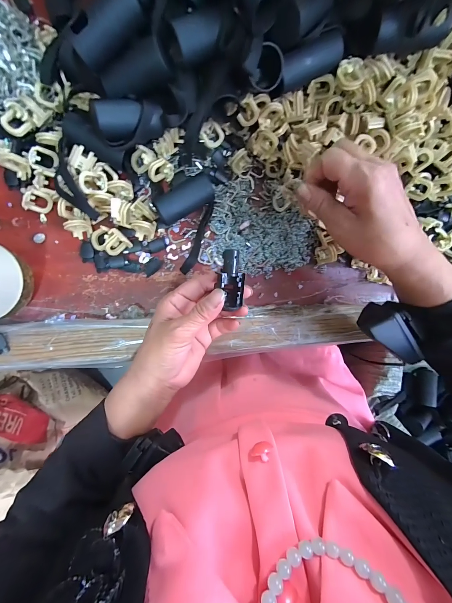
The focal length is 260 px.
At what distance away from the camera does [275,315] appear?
299 mm

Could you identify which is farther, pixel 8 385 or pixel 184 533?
pixel 8 385

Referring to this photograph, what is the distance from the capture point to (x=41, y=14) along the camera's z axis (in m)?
0.270

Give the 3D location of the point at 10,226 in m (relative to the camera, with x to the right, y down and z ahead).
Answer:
(-0.228, -0.079, 0.274)

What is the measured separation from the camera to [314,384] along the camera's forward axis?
1.129ft

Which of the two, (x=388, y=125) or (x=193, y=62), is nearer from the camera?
(x=193, y=62)

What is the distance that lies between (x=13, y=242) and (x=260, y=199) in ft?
0.890

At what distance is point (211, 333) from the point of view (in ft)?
0.881

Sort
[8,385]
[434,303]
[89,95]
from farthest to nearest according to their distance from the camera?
[8,385] → [89,95] → [434,303]

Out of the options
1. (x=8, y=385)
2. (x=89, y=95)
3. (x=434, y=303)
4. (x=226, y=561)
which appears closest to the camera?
(x=226, y=561)

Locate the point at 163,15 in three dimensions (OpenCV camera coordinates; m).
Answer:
(-0.051, -0.235, 0.213)

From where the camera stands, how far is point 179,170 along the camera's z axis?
290 mm

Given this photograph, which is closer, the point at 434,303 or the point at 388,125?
the point at 434,303

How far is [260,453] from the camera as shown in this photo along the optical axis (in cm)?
16.2

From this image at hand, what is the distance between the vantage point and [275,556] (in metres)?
0.133

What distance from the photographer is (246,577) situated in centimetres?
13.3

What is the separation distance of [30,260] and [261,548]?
0.315 meters

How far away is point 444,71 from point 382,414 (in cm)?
46.8

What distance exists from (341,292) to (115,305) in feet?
0.887

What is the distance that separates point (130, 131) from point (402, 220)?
0.239 metres

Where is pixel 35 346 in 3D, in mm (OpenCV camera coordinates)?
(-193, 45, 263)

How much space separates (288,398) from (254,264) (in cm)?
16.1

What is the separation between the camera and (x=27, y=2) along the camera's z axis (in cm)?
26.6
